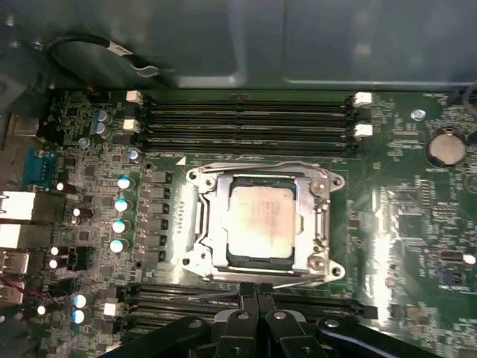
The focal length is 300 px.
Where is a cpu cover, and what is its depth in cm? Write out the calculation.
Pixel: (261, 171)
Opposite edges: (183, 224), (329, 224)
Apparent size = 329 - 183 = 146 px
Actual size ≈ 9.2 cm
Depth = focal length × actual size / apparent size = 300 × 9.2 / 146 = 18.9 cm
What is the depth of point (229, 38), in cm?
15.8
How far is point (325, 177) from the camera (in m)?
0.187
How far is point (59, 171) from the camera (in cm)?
20.9
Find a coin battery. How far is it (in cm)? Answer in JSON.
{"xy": [446, 146], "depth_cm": 18.1}
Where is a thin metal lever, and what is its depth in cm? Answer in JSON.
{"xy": [217, 296], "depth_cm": 18.4}
